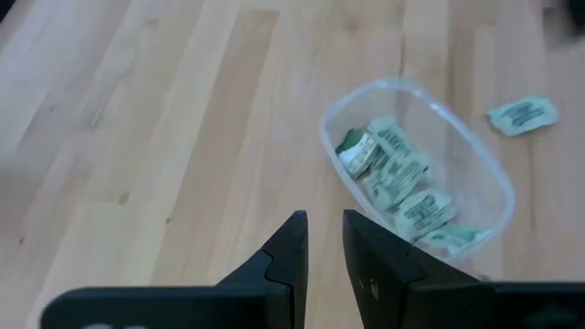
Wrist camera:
Question: Give me the depth of the spot at (285, 147). Measure in cm. No need to be exact. Number only.
Answer: 28

Question: camera to the spot at (376, 304) distance pls
Measure in cm. No need to be exact. Number only.
Answer: 7

Question: How far back from the lens is the spot at (504, 68)? Measure in cm. No need to be exact. Number only.
Answer: 29

Question: Please tell me the depth of the spot at (320, 34) as seen from the camera. Measure in cm. No need to be exact. Number only.
Answer: 32

Question: The spot at (426, 131) is how far from the camera? Measure in cm. No need to be exact. Number only.
Answer: 27

Question: Tell me the distance between the camera and the spot at (332, 185). Measure in cm. No need to be exact. Number only.
Answer: 26

Question: Camera-to-spot at (292, 88) range? Measure in cm. No need to be exact. Number only.
Answer: 30

